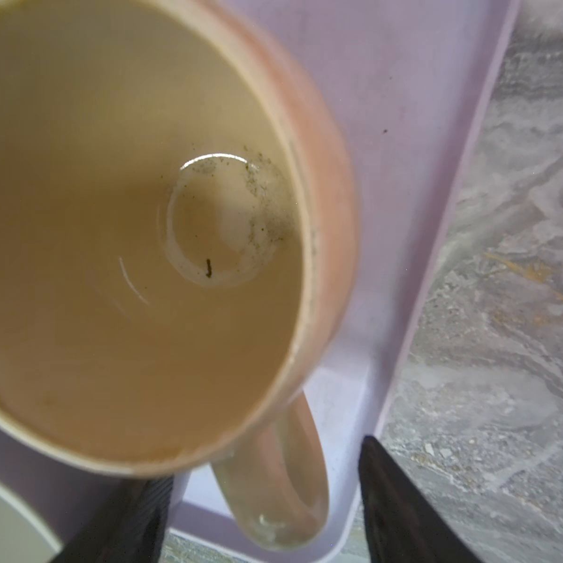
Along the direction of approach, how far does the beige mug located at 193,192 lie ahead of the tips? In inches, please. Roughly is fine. 3 in
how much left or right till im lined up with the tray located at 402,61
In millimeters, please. right by 51 mm
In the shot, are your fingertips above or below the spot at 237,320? below
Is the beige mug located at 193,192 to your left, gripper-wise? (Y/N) Y
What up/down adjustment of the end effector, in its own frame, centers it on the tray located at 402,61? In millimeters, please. up by 102 mm
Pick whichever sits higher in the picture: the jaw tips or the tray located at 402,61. the tray located at 402,61
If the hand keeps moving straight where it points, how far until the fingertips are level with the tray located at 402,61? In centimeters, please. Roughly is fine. 7 cm
